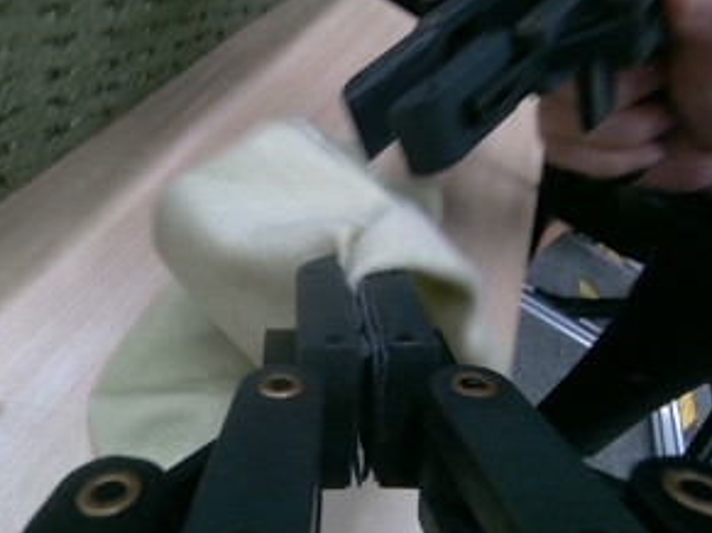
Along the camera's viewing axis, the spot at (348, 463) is 8 cm out.
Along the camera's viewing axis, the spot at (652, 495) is 6 cm out.
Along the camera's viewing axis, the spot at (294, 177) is 17 cm out.
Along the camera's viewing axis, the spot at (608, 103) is 17 cm out.
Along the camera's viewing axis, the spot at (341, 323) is 8 cm out.
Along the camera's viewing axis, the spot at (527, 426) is 6 cm out.
